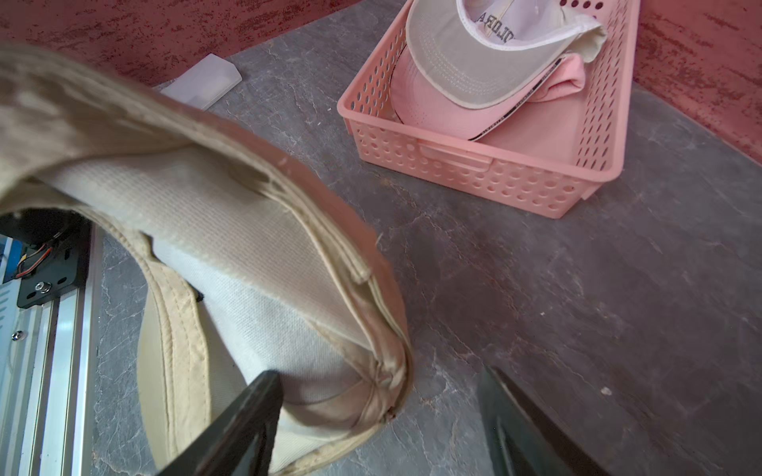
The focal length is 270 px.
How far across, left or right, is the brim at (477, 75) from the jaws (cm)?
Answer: Roughly 12.1cm to the right for the brim at (477, 75).
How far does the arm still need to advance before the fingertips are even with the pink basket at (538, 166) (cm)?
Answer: 15.5cm.
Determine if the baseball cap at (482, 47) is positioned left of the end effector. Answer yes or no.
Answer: no
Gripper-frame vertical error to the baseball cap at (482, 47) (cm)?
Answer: For the arm to point straight at the baseball cap at (482, 47), its up/down shift in the gripper frame is 13.2cm up.
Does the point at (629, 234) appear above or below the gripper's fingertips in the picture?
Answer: The point at (629, 234) appears above the gripper's fingertips in the picture.
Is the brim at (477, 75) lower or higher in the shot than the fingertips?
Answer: The brim at (477, 75) is higher in the shot.
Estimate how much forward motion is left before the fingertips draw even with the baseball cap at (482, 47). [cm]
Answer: I'd say 32.8cm.
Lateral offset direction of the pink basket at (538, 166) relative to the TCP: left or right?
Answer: For the pink basket at (538, 166), it's right.
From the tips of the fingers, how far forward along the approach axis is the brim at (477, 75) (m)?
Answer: 0.310m forward.
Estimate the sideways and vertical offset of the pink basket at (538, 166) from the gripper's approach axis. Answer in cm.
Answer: The alignment correction needed for the pink basket at (538, 166) in the gripper's own frame is 12.9cm to the right and 3.7cm up.
